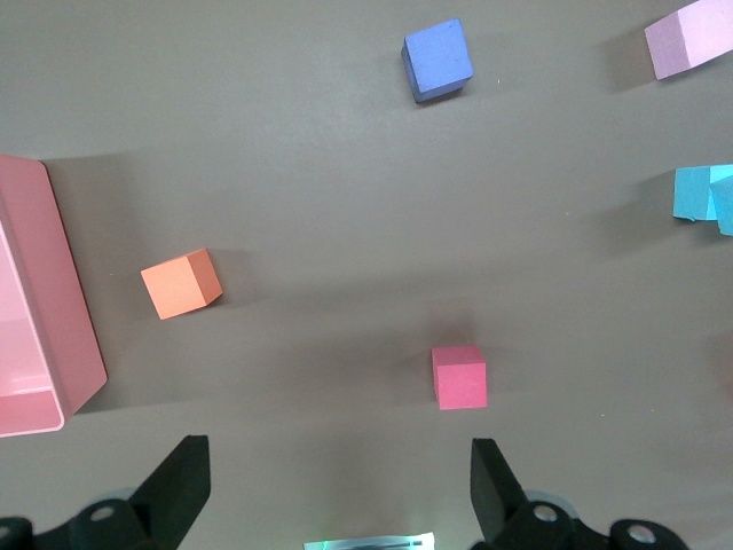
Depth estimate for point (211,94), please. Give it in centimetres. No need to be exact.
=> 52 cm.
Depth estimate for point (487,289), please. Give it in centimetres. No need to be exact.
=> 57 cm.
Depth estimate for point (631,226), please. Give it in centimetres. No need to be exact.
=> 55 cm.
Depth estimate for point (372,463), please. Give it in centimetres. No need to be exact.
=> 63 cm.
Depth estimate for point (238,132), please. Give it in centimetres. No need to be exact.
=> 53 cm.
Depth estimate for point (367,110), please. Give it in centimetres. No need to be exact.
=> 53 cm.
